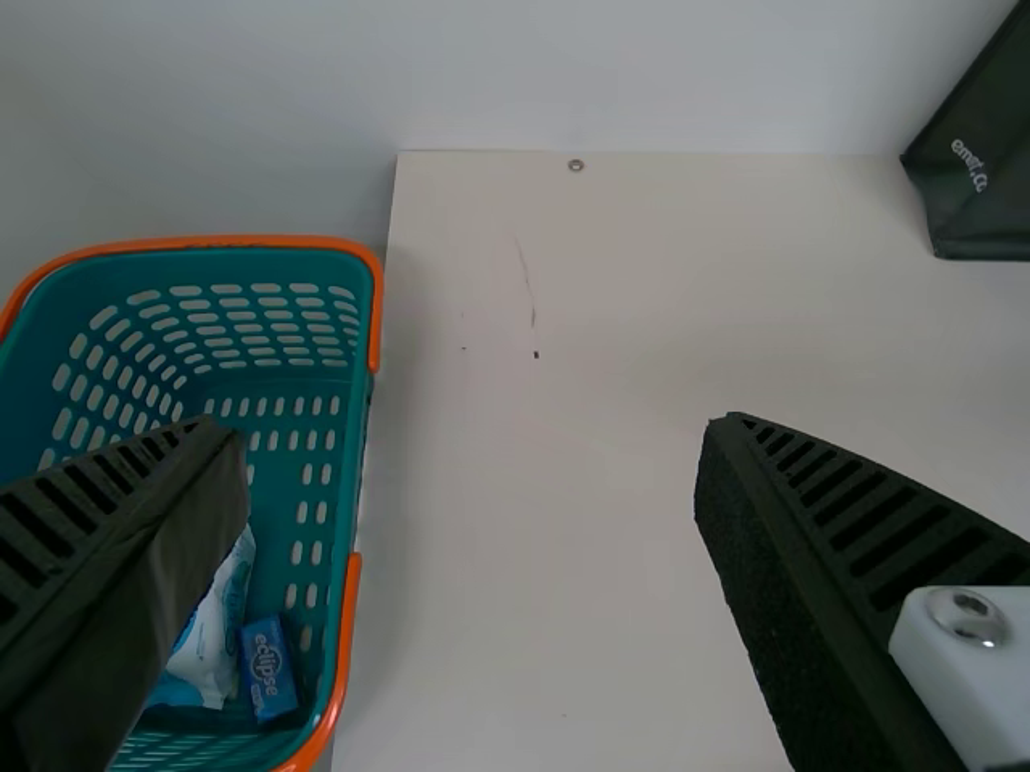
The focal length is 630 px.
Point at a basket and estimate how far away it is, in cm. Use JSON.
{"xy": [211, 245], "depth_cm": 49.9}
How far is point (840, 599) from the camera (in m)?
0.073
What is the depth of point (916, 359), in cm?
50.5
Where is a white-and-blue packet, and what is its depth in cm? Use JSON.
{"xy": [211, 645], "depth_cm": 48.6}
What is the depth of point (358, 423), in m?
0.418
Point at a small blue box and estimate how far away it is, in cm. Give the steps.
Position in the image: (271, 669)
Endpoints: (254, 623), (276, 717)
Span in pixels = √((276 − 254)² + (717 − 623)²) = 97 px
Physical span ≈ 7.5 cm
Depth = focal length × physical span / span in pixels = 630 × 7.5 / 97 = 48.7 cm
